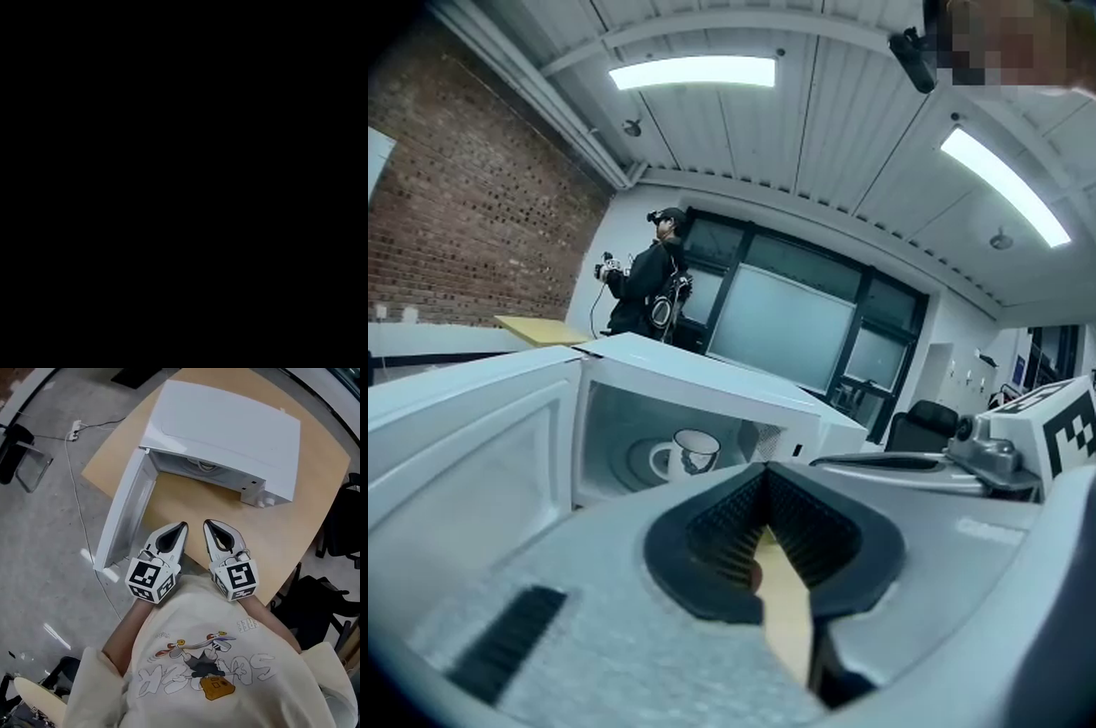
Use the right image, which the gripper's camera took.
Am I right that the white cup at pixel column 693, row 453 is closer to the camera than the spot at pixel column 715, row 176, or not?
Yes

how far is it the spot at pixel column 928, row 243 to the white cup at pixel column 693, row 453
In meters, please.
Roughly 3.101 m

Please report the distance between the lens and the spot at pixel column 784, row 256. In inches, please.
Roughly 100.8 in

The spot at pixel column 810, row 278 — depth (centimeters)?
Roughly 252.9 cm

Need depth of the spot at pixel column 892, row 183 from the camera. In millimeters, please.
Roughly 1274 mm

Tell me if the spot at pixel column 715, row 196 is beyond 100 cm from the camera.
Yes

